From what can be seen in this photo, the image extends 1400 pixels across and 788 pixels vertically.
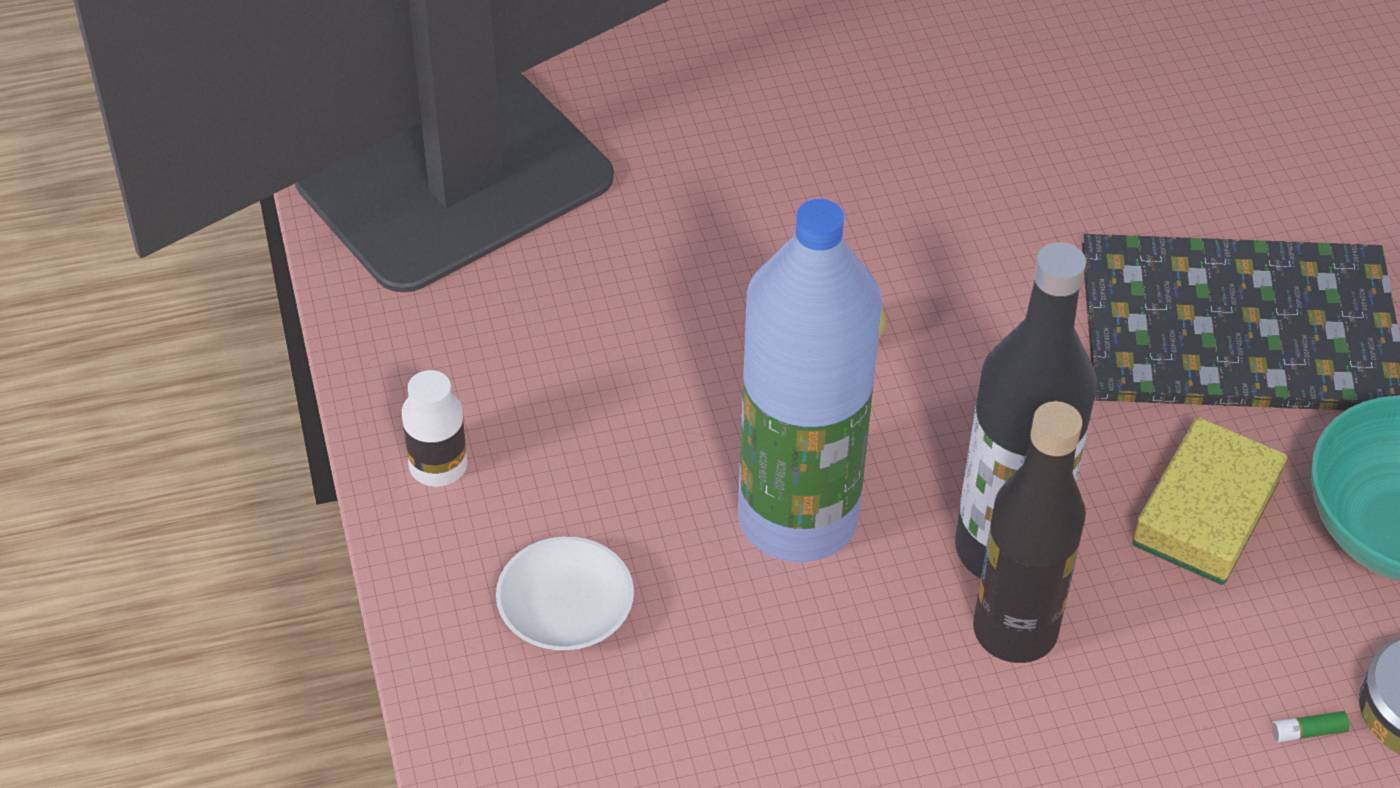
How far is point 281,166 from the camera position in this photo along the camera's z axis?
5.936 ft

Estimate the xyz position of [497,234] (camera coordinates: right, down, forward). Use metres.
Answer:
(-0.160, -0.126, 1.902)

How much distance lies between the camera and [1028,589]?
1597 millimetres

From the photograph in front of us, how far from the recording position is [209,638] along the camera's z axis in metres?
2.429

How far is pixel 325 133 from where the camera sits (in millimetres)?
1816

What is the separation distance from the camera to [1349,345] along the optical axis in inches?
72.33

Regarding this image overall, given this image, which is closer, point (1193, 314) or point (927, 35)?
point (1193, 314)

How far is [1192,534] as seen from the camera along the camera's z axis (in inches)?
66.82

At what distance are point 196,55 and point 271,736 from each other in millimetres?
886

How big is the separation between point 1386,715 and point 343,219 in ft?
2.866

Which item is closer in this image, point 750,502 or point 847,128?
point 750,502

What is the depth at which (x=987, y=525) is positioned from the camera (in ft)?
5.452

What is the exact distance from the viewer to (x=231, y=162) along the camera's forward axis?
177.3 cm

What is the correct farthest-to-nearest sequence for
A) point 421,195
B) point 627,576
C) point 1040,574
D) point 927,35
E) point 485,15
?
point 927,35
point 421,195
point 485,15
point 627,576
point 1040,574

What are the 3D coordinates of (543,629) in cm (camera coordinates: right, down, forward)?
(-10.9, 16.3, 167.3)

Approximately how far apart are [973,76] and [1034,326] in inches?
21.87

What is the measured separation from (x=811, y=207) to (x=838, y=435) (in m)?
0.179
